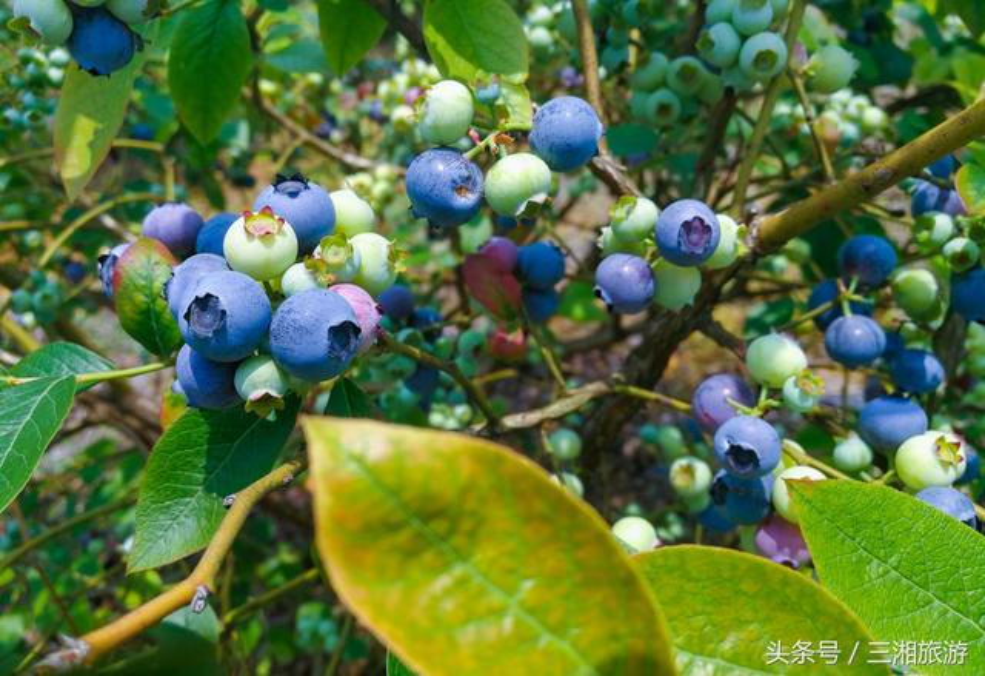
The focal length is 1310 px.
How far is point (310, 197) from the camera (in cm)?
23.1
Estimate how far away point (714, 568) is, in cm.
18.4
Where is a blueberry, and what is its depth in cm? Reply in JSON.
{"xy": [314, 334], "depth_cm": 21.1}
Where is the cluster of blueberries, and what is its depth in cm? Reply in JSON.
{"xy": [804, 391], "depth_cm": 26.6}
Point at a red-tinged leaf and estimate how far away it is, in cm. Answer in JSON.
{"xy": [146, 296], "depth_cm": 24.3}
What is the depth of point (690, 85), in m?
0.323
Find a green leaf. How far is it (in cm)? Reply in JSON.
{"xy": [200, 478], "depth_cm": 23.7}
